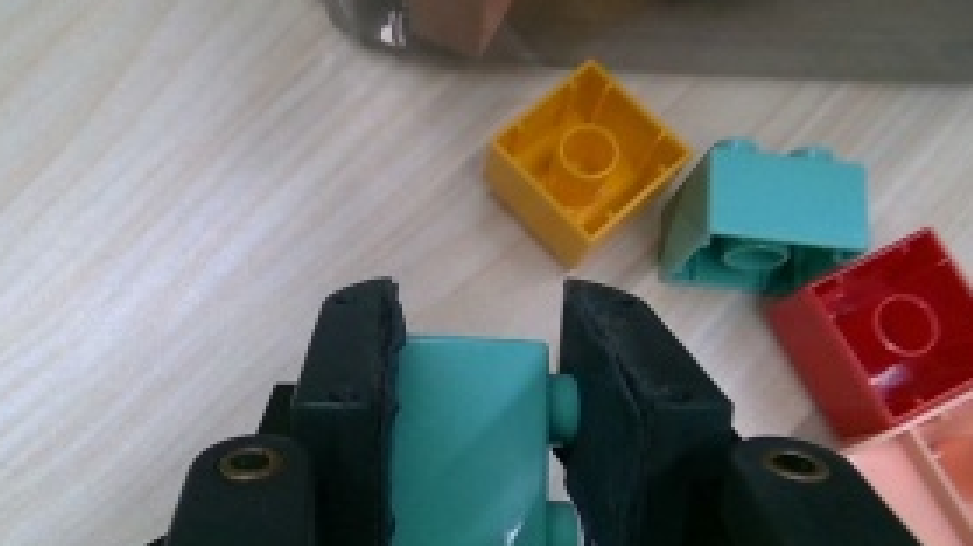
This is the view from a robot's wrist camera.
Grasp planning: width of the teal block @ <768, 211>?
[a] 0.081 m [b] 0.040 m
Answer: [b] 0.040 m
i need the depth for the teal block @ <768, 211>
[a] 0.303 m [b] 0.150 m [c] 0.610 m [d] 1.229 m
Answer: [b] 0.150 m
